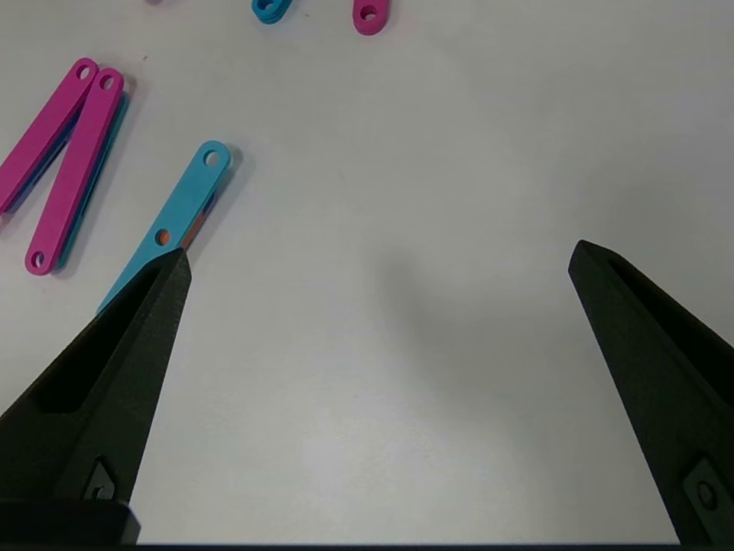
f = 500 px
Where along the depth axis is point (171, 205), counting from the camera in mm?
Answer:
263 millimeters
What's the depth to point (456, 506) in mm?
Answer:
218 millimeters
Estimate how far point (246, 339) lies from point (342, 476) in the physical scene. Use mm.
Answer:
82 millimeters
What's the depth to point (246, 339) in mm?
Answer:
253 millimeters
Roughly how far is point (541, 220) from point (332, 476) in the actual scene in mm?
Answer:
154 millimeters
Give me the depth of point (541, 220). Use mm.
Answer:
234 millimeters
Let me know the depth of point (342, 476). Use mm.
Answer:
230 millimeters
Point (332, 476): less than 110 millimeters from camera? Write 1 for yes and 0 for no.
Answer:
0
